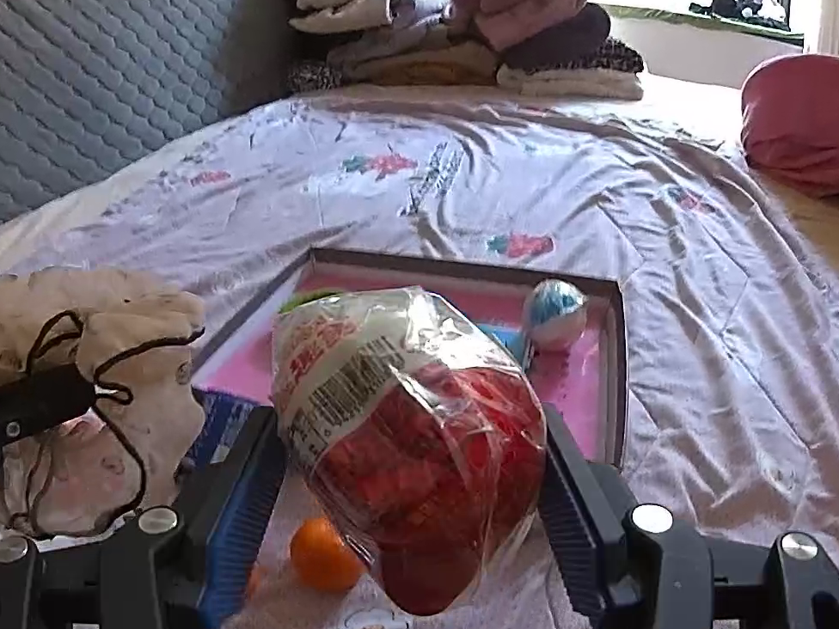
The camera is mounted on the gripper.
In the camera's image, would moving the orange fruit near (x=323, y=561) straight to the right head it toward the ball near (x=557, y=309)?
yes
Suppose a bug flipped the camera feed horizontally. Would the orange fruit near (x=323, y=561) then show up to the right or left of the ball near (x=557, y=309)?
right
